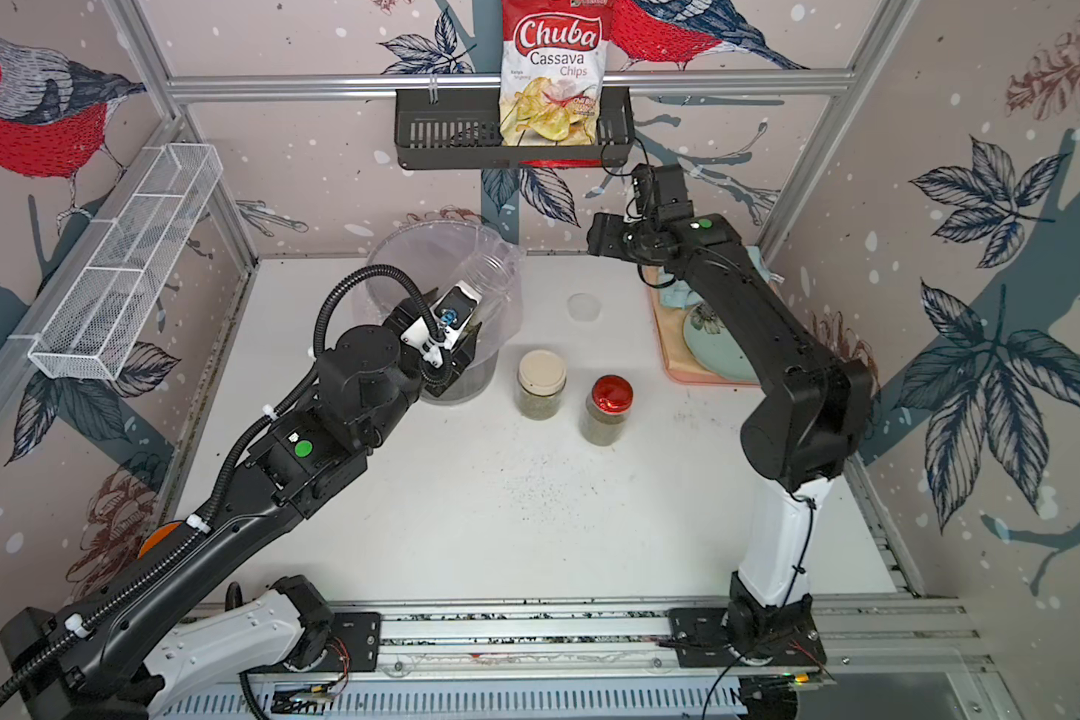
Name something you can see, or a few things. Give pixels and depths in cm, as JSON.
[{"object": "clear plastic jar lid", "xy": [582, 307], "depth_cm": 115.4}, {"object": "Chuba cassava chips bag", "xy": [554, 39], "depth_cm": 85.8}, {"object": "jar with beige lid", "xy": [541, 372], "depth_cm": 91.0}, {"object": "aluminium base rail", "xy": [418, 636], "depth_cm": 76.2}, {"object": "jar with red lid", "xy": [610, 396], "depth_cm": 85.5}]
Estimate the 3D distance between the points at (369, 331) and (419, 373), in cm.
9.2
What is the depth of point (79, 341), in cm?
70.3
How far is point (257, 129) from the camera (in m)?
1.05
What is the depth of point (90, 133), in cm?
80.6
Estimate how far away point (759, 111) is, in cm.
103.3
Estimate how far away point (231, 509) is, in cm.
44.9
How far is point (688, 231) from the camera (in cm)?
64.8
